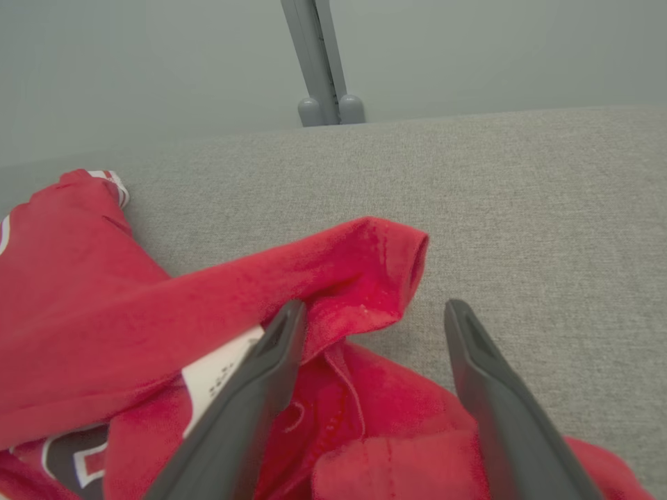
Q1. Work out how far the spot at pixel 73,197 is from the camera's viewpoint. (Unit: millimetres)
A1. about 236 millimetres

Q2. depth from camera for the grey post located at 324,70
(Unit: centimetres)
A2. about 57.1 centimetres

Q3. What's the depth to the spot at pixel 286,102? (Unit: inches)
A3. about 24.1 inches

